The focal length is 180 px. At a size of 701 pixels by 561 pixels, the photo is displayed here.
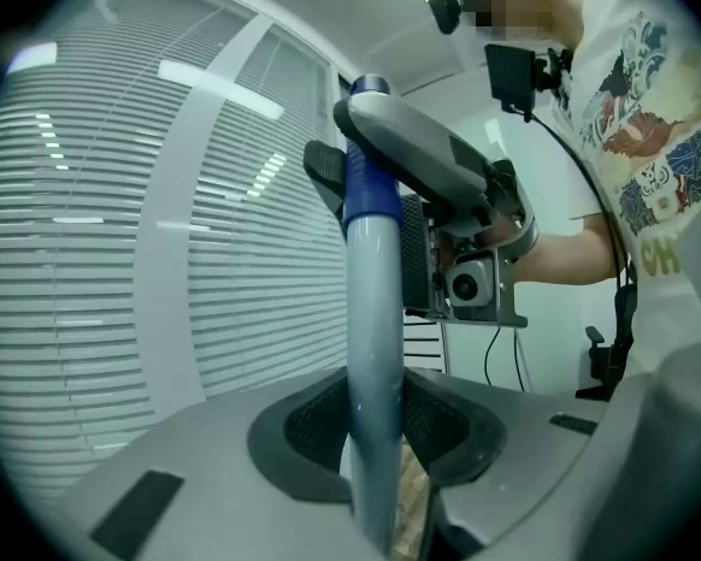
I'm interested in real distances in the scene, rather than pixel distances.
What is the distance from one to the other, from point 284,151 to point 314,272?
0.356 metres

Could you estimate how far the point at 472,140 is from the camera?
100.7 cm

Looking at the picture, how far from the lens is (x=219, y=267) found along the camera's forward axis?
0.303 m

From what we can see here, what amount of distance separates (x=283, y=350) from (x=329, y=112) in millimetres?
891

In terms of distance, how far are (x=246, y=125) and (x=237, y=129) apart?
0.032m

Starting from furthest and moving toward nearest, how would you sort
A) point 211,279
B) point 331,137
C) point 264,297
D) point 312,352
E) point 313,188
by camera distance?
point 331,137 > point 313,188 > point 312,352 > point 264,297 > point 211,279

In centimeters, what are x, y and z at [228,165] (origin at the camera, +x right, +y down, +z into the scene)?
(-27.2, -24.8, 32.1)

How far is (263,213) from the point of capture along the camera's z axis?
37.9 centimetres

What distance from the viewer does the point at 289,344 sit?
1.259 feet

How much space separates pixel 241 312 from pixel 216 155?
0.337 m

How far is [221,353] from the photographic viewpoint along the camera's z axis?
280 millimetres

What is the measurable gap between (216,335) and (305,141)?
59.3cm

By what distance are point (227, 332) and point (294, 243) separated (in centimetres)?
24.6

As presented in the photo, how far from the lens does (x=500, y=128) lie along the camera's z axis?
838 millimetres

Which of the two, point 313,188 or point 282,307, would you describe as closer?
point 282,307

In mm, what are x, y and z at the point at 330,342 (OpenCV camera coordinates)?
(-53, 163, 467)

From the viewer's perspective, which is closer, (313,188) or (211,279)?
(211,279)

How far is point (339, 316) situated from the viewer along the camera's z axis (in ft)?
1.658

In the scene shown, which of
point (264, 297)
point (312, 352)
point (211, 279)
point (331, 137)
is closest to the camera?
point (211, 279)

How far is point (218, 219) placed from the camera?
0.307 metres

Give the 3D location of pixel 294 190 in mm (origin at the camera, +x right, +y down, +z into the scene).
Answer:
(-153, -239, 450)

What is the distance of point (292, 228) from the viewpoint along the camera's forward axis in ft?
1.425

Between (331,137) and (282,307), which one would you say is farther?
(331,137)
